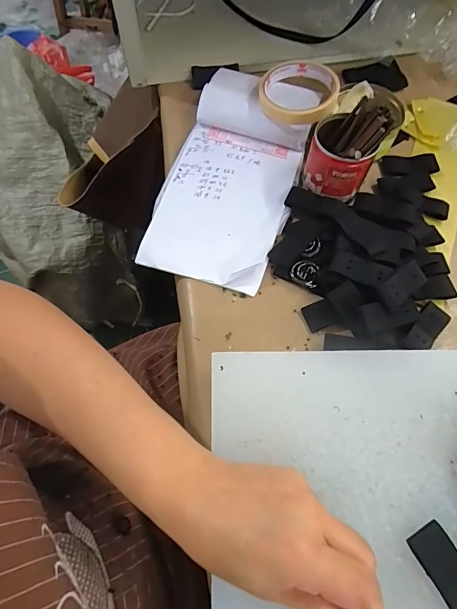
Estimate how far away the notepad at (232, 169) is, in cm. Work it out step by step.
Endpoints: (256, 76), (182, 276)
Actual span ≈ 23.2 cm
Span in the image = √((256 - 182)² + (276 - 76)²) = 213 px
Focal length ≈ 380 px
Depth = focal length × actual span / span in the image = 380 × 23.2 / 213 = 41.4 cm
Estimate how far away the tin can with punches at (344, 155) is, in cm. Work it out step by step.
Endpoints: (373, 95), (316, 194)
Actual span ≈ 11.7 cm
Span in the image = √((373 - 316)² + (194 - 95)²) = 114 px
Depth = focal length × actual span / span in the image = 380 × 11.7 / 114 = 39.0 cm
